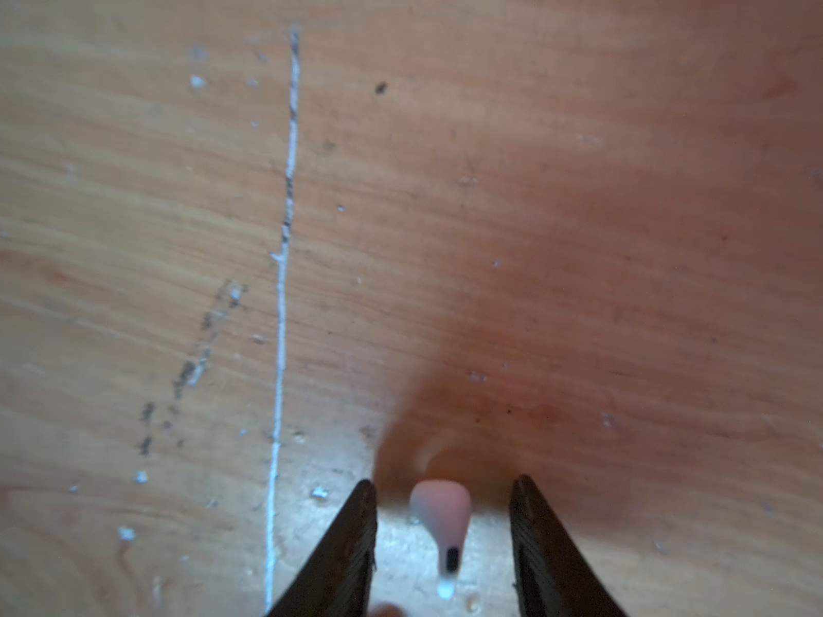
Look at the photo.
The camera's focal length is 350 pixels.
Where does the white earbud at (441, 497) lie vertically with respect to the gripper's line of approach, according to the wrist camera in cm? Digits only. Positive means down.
0.2
